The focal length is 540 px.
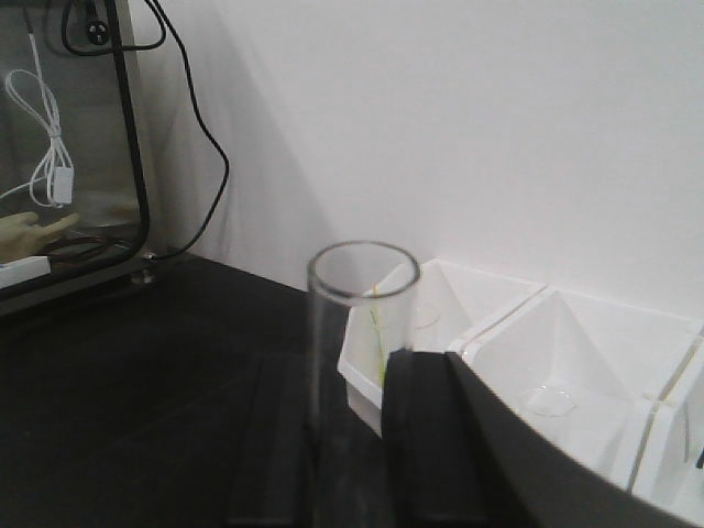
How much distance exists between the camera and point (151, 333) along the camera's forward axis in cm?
84.6

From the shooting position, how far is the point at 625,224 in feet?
1.90

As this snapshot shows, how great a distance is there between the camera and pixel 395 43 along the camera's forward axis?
720 millimetres

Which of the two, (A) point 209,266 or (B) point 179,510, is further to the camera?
(A) point 209,266

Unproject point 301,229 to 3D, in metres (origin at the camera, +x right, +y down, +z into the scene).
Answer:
(-0.086, -0.029, 0.928)

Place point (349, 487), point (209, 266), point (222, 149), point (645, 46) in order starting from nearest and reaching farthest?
point (349, 487) < point (645, 46) < point (222, 149) < point (209, 266)

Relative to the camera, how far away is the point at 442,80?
686 millimetres

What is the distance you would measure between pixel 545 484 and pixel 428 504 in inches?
0.62

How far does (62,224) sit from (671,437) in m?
0.92

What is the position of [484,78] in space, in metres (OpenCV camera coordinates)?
(0.156, -0.199, 0.648)

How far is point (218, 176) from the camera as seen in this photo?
102.1 centimetres

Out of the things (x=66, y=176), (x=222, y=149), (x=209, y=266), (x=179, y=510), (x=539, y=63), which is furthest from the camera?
(x=209, y=266)

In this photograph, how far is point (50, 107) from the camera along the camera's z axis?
85.1 cm

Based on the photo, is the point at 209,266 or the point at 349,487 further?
the point at 209,266

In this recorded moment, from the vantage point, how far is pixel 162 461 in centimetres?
56.8

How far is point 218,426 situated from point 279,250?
2.939ft

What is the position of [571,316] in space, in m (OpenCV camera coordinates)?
(0.254, 0.081, 0.637)

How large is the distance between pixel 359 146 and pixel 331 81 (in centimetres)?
10.5

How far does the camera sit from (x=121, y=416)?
0.65 metres

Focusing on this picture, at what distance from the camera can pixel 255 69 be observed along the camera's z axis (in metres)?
0.91

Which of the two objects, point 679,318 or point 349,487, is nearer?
point 349,487

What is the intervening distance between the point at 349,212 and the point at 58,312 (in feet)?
1.68

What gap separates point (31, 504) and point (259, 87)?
2.176ft
